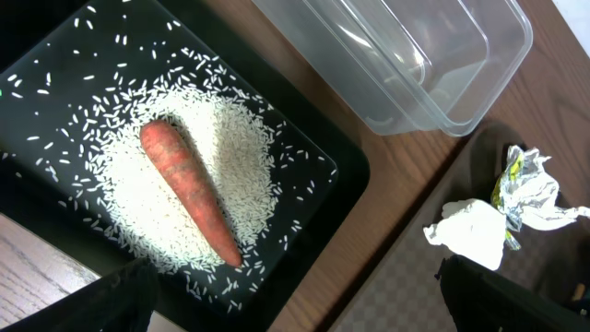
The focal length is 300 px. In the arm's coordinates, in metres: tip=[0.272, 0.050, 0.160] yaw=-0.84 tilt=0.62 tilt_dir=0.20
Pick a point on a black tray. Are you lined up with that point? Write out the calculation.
Black tray: pixel (29, 194)
Going straight down, the gripper lands at: (228, 218)
Error right in the image ≈ -0.137 m
Error up in the image ≈ 0.019 m
Image right, in the arm's axes = (cos(yaw), sin(yaw)) = (cos(-0.84), sin(-0.84)) = (0.667, -0.745)
Image up, in the arm's axes = (-sin(yaw), cos(yaw)) = (0.745, 0.667)
Move = error right × image right + error up × image up = -0.137 × (0.667, -0.745) + 0.019 × (0.745, 0.667) = (-0.077, 0.115) m
Target = tip + move = (0.272, 0.050) + (-0.077, 0.115) = (0.195, 0.165) m
Distance to move = √((-0.077)² + 0.115²) = 0.138 m
Lined up (within 0.02 m)? 0.138 ≥ 0.02, so no
